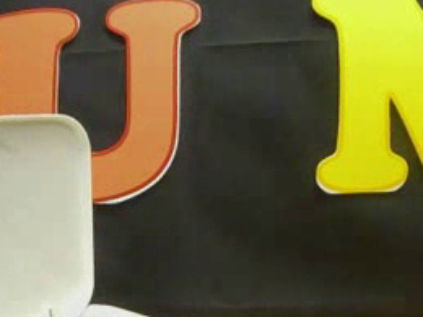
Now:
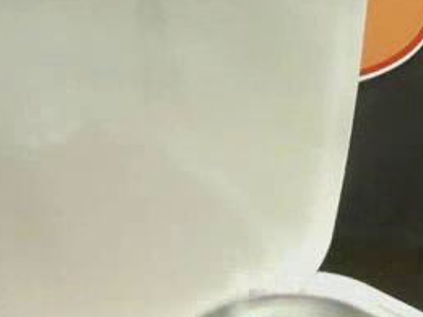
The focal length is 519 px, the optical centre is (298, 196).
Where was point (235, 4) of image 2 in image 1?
[24, 164]
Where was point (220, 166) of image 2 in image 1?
[25, 243]
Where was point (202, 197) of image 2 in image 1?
[18, 258]
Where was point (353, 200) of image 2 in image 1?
[135, 281]
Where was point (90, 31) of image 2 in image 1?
out of view
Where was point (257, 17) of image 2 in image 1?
[36, 169]
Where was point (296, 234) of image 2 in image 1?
[72, 282]
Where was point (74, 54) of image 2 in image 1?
out of view
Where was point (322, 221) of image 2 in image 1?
[86, 275]
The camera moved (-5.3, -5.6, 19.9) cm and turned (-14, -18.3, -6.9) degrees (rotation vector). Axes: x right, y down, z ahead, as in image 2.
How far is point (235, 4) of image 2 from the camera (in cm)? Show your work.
Same point in image 1: (24, 164)
Lens distortion: too large to triangulate
Depth ≈ 15.7 cm
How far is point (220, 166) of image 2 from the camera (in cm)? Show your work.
Same point in image 1: (25, 243)
Lens distortion: too large to triangulate
Depth ≈ 18.5 cm
